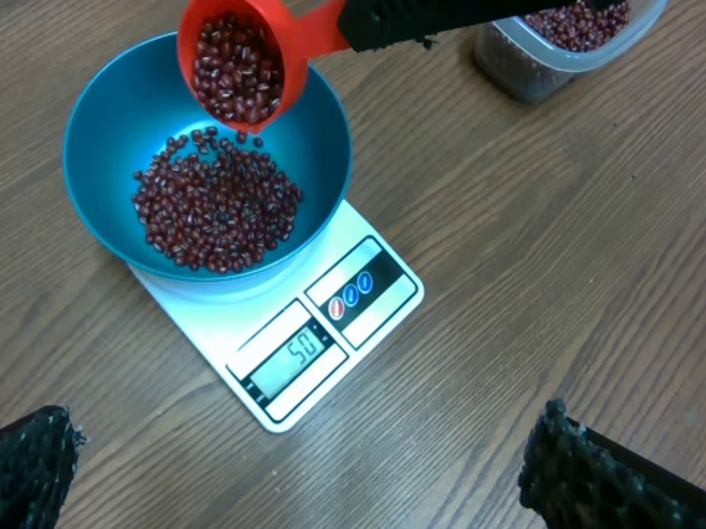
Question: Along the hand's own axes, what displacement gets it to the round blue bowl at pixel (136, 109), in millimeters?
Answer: You'd move 117 mm left, 26 mm up and 261 mm forward.

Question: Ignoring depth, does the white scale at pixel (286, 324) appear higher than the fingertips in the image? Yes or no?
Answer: Yes.

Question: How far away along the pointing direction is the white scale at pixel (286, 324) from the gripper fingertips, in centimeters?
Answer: That'd be 20.8 cm.

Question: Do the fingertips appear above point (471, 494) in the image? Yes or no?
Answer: Yes.

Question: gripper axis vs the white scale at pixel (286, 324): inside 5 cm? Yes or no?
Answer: No.

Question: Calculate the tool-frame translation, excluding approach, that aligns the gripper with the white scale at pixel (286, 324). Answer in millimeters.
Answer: To line the gripper up with the white scale at pixel (286, 324) in its own frame, it should move 17 mm left and 109 mm down.

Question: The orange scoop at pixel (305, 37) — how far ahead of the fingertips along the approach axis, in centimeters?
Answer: About 14.8 cm.

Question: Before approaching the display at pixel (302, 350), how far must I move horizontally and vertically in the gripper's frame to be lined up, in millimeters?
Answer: In the gripper's frame, pointing the fingers straight at the display at pixel (302, 350) calls for a shift of 5 mm left and 124 mm down.

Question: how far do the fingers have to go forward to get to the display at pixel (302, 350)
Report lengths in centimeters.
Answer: It's 19.8 cm.

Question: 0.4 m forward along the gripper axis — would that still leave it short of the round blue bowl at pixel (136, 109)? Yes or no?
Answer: No.

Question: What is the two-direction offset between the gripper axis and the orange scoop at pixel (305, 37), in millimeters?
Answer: The sideways and vertical offset from the gripper's axis to the orange scoop at pixel (305, 37) is 2 mm left and 70 mm up.

